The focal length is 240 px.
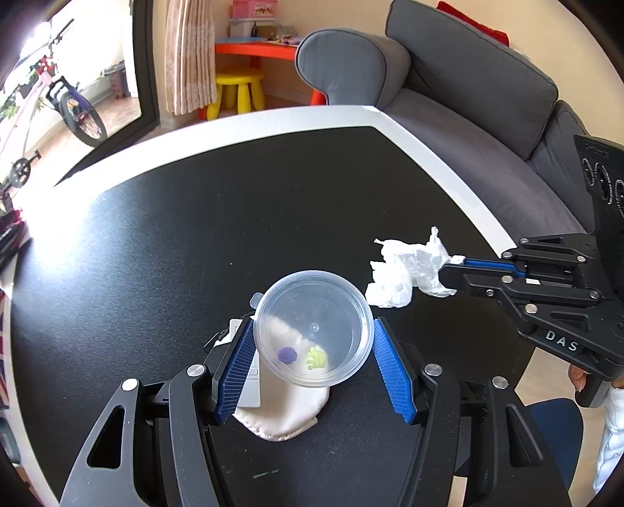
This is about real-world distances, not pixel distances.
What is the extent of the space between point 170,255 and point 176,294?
40 millimetres

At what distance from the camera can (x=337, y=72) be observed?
41.7 centimetres

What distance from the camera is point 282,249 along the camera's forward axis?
21.1cm

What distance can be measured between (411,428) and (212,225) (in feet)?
0.820

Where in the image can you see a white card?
(249, 382)

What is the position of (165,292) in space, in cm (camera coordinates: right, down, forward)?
(-12.3, 2.3, 17.0)

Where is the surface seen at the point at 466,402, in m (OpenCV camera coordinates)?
(0.053, 0.048, 0.061)

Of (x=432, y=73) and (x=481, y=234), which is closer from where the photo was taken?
(x=481, y=234)

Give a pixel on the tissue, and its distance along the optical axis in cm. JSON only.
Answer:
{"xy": [405, 268], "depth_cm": 15.0}

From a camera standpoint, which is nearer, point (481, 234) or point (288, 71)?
point (481, 234)

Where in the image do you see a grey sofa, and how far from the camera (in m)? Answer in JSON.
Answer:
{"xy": [468, 101], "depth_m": 0.632}

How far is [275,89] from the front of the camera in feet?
3.953

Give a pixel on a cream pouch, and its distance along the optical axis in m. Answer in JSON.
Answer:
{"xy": [286, 413], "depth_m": 0.129}

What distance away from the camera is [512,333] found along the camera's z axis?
0.677 feet

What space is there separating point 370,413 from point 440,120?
0.760 metres

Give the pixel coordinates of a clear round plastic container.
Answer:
(312, 327)

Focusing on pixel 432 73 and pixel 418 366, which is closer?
pixel 418 366

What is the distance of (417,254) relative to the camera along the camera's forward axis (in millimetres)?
146

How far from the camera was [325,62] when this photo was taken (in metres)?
0.403

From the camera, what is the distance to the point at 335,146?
0.314m

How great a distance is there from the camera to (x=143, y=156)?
0.249 metres

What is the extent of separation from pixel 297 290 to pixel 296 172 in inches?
7.52
